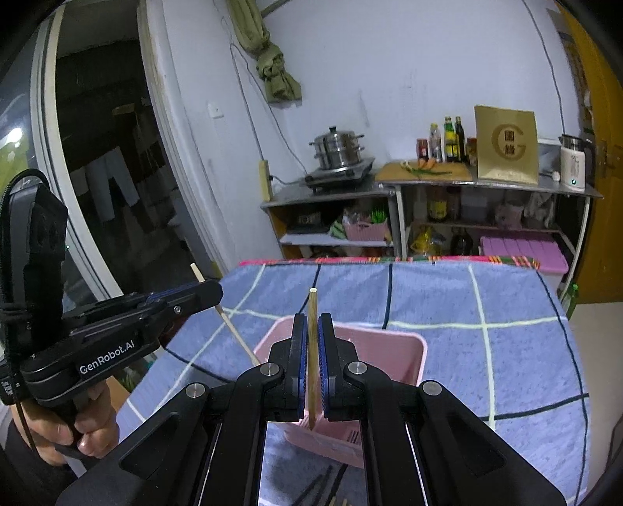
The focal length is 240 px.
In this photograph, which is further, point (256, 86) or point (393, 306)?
point (256, 86)

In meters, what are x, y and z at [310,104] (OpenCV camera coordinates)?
(0.003, -1.021, 1.325)

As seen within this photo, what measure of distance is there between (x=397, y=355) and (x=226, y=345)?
329 mm

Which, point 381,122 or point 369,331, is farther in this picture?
point 381,122

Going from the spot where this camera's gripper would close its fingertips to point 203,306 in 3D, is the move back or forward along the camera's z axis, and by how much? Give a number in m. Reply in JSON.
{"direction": "forward", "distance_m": 0.022}

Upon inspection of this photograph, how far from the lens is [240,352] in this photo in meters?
0.391

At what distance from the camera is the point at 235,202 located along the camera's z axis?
1.175 metres

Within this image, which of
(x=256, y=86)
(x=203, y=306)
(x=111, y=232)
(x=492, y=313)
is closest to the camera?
(x=203, y=306)

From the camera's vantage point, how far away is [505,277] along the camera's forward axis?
345mm

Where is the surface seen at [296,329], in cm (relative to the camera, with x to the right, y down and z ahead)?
(-0.6, 3.1, 10.6)

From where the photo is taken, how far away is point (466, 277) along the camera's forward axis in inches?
15.09

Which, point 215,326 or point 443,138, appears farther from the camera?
point 443,138

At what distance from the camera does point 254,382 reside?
0.070 meters

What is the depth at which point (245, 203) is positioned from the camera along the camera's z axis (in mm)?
1225

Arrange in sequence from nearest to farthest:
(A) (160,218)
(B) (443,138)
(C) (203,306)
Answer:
(C) (203,306)
(B) (443,138)
(A) (160,218)

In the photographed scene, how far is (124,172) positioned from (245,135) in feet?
5.747

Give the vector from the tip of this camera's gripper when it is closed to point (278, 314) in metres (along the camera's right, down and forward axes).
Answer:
(-0.062, 0.066, 0.328)

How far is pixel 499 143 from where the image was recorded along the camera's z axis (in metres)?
0.629

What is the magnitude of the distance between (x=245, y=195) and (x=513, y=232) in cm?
151.1

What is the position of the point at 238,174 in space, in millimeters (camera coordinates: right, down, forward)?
(-372, -453, 1160)

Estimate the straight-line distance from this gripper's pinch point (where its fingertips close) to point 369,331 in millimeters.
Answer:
91

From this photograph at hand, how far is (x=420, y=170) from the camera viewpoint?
938 mm

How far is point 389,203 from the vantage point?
1.011 metres

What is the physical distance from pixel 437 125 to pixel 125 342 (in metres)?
1.487

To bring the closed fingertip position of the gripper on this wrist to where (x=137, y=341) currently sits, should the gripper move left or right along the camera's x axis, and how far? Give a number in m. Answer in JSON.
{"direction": "left", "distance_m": 0.085}

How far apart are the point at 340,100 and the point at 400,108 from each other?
371 mm

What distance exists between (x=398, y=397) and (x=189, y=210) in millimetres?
1344
